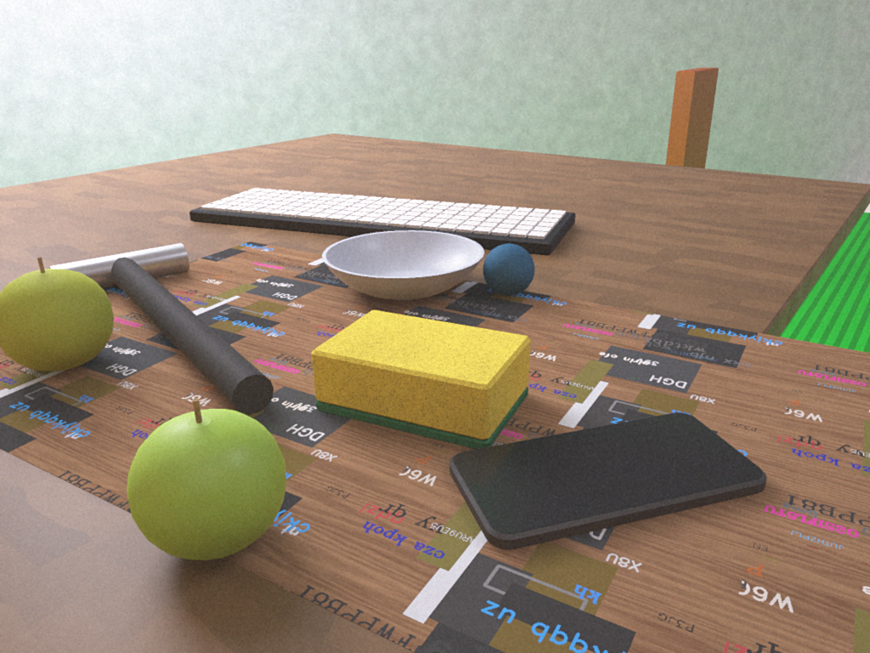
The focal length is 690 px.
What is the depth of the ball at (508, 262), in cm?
55.5
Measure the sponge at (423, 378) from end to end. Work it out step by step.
Actual span ≈ 12.6 cm
Edges: (312, 360), (526, 396)
Apparent span = √((526 - 312)² + (396 - 360)²) = 217 px
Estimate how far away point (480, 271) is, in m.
0.64
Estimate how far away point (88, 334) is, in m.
0.44
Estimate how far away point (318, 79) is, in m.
2.83
